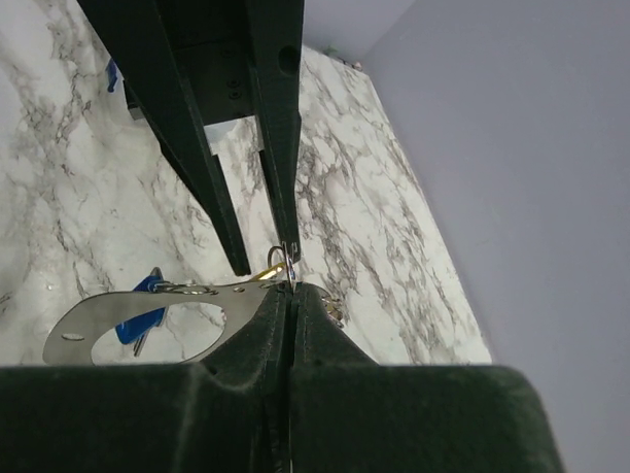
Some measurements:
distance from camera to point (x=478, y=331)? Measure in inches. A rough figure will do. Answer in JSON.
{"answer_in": 28}

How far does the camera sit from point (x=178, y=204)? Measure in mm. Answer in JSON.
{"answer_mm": 434}

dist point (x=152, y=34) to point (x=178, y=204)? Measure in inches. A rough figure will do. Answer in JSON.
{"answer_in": 13}

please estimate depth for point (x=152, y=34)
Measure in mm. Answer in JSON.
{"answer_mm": 123}

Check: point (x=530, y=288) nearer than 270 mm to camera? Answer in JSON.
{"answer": false}

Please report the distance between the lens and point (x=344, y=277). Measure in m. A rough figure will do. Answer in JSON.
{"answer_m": 0.55}

